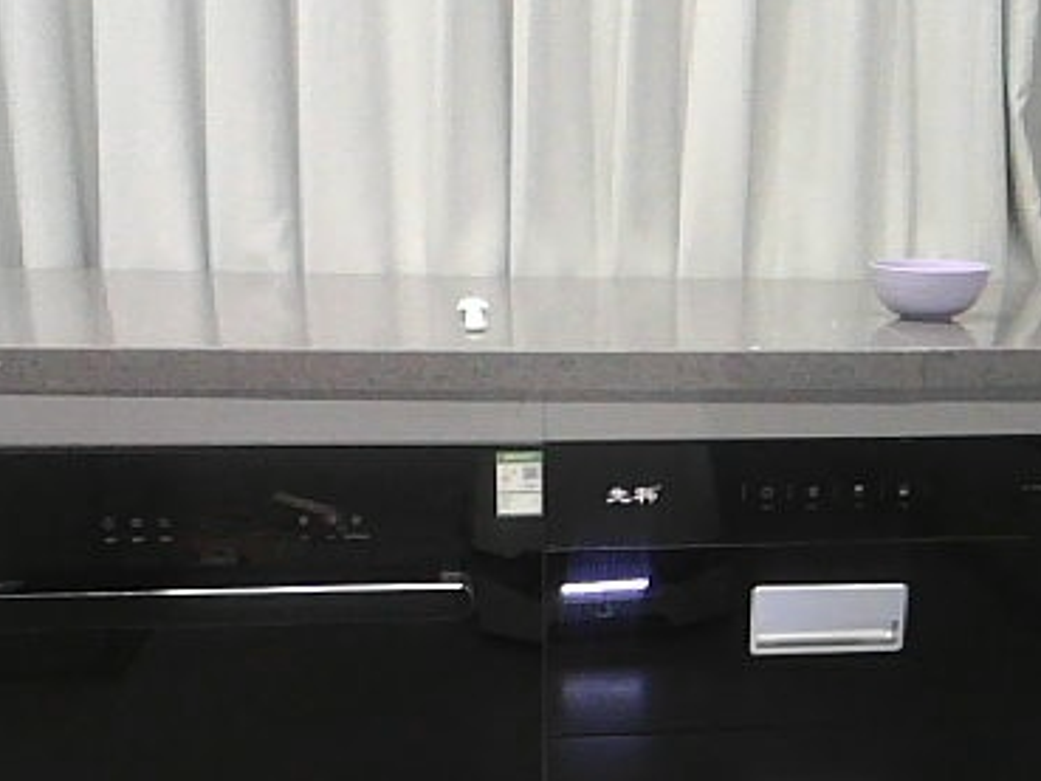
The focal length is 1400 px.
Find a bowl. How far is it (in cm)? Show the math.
Location: (918, 288)
Opposite edges: (875, 290), (983, 290)
Size in the image = 983 − 875 = 108 px
Actual size ≈ 11.3 cm
Distance from the camera = focal length × actual size ÷ size in the image = 1400 × 11.3 ÷ 108 = 146.5 cm
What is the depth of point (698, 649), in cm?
142.8
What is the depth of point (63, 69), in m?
1.773
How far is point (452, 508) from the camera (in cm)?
134.4
